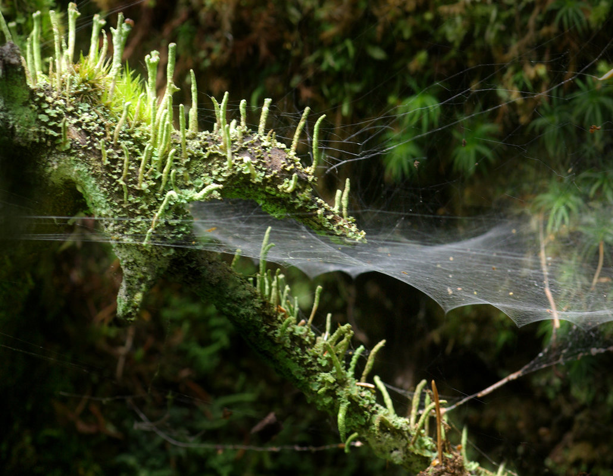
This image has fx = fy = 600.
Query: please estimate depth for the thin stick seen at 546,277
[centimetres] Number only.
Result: 33.3
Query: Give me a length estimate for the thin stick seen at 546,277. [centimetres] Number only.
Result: 6.0
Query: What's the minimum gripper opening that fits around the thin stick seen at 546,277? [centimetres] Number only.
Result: 0.3
